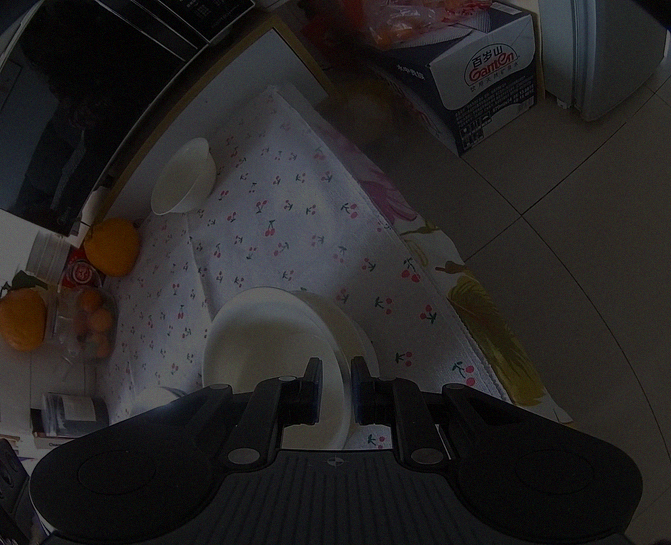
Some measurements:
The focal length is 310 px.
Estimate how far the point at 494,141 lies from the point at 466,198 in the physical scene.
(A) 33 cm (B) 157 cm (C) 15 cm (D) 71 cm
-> C
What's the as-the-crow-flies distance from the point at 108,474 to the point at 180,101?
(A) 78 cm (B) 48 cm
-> B
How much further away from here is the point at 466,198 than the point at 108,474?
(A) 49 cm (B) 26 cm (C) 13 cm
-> A
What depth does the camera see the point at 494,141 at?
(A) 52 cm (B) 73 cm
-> A
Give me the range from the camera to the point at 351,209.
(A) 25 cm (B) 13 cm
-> A
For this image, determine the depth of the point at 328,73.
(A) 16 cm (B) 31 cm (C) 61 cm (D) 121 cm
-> C
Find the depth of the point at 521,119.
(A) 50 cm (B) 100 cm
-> A
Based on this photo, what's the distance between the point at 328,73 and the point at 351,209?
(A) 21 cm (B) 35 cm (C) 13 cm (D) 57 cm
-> D
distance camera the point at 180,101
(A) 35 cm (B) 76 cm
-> A
